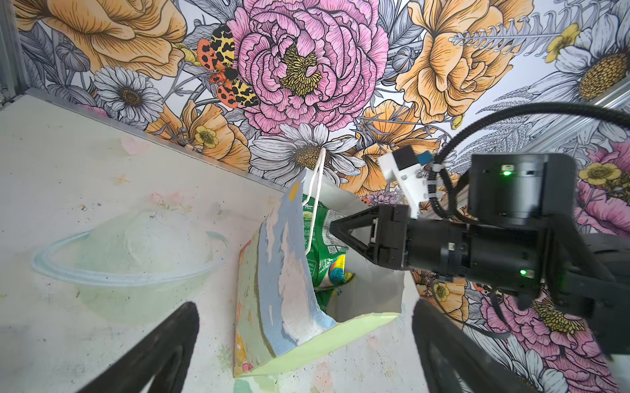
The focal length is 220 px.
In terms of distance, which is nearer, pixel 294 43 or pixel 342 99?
pixel 294 43

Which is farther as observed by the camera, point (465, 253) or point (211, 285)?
point (211, 285)

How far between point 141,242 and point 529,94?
93.8cm

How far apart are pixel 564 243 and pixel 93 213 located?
0.601 metres

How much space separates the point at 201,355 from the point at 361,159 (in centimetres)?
56.5

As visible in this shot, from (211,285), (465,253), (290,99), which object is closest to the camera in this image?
(465,253)

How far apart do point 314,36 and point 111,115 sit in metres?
0.494

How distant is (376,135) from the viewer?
0.614m

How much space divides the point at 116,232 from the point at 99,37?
13.42 inches

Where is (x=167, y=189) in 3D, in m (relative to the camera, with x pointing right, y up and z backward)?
(-0.300, 0.000, -0.475)

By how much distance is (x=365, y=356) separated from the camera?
1.677 ft

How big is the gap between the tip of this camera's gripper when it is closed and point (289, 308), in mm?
167

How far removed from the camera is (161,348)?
7.2 centimetres

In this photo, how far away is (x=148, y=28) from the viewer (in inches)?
16.09

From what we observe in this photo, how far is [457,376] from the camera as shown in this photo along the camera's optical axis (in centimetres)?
7.7

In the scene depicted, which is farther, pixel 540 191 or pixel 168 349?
pixel 540 191

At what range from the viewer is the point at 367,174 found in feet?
2.350

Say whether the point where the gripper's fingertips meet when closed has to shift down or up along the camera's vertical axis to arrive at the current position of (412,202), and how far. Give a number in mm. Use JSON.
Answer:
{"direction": "up", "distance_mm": 36}

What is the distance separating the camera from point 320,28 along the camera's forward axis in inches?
17.07

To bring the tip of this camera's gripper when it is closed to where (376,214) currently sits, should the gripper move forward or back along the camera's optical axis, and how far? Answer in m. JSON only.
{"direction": "forward", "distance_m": 0.173}

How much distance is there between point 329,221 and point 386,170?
0.381ft

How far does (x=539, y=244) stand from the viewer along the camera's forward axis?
191 millimetres

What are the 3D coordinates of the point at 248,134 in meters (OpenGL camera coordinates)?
(-0.153, 0.134, -0.578)

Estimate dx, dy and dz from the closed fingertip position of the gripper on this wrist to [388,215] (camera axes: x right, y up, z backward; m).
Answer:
(0.094, 0.023, -0.159)

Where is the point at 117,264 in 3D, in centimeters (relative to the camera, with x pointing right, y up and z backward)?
(-30.4, -11.4, -35.6)

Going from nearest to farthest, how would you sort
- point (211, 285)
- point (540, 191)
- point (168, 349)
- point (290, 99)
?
point (168, 349), point (540, 191), point (211, 285), point (290, 99)

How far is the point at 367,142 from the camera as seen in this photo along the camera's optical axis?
2.059 ft
